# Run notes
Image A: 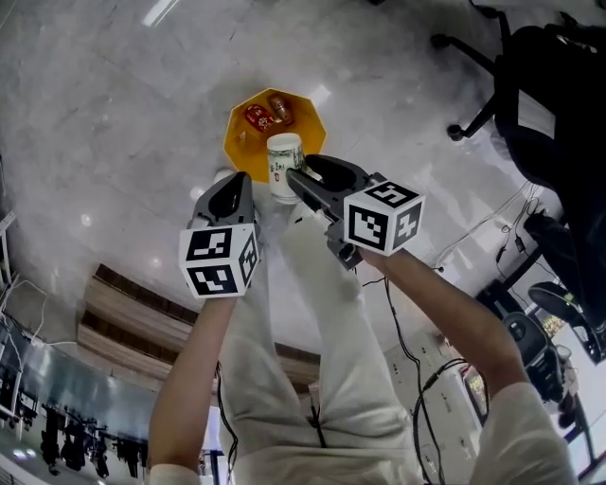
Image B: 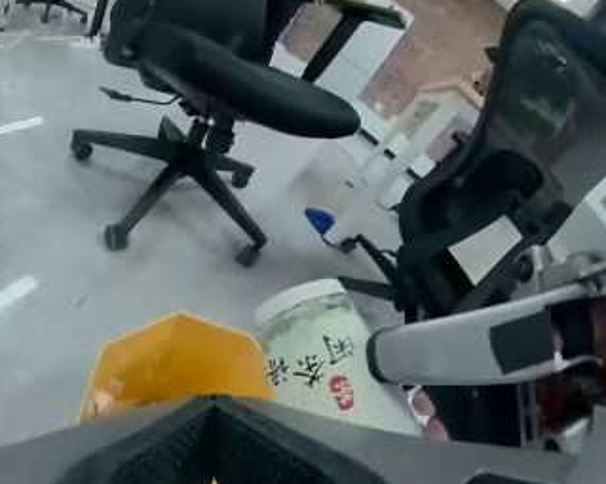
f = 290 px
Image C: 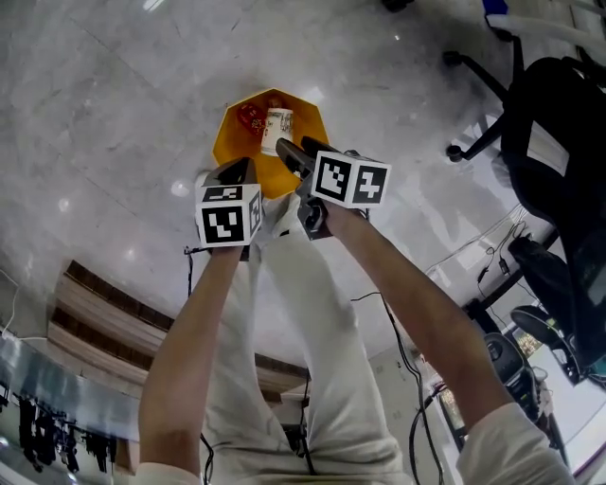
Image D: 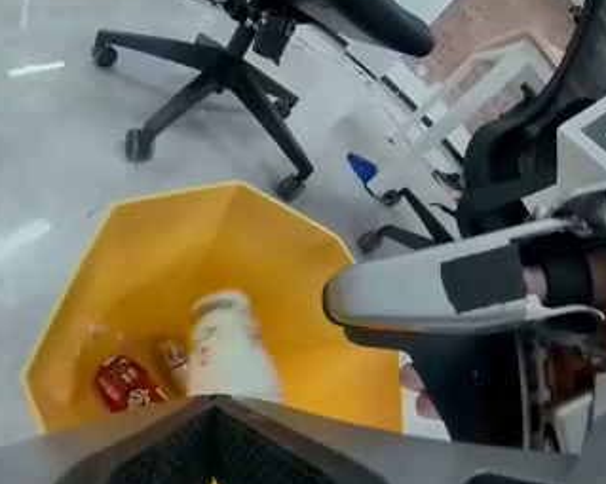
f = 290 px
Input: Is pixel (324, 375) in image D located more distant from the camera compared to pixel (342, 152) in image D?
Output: nope
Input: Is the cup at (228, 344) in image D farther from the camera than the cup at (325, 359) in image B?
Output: yep
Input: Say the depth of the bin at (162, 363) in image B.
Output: 33.6 cm
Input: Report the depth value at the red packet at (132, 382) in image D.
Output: 28.0 cm
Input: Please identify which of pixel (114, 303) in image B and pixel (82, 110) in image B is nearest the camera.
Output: pixel (114, 303) in image B
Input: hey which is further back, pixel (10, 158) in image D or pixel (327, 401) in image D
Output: pixel (10, 158) in image D
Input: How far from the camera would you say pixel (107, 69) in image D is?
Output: 57.6 cm
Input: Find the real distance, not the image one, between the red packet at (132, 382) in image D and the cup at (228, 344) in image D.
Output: 19.9 cm
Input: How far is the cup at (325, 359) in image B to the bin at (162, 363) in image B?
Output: 31.1 cm
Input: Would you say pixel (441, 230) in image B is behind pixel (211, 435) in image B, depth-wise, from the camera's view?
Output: yep
